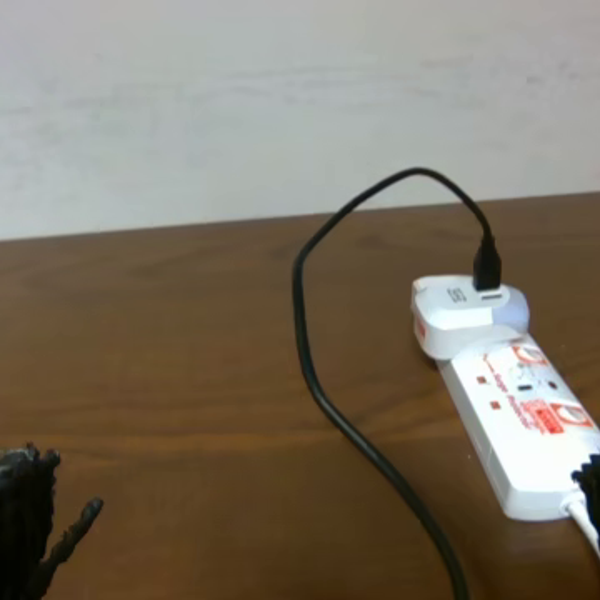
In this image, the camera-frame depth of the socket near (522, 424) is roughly 30 cm.
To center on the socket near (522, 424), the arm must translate right.
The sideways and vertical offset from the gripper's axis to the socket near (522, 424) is 12 cm to the right and 12 cm down.
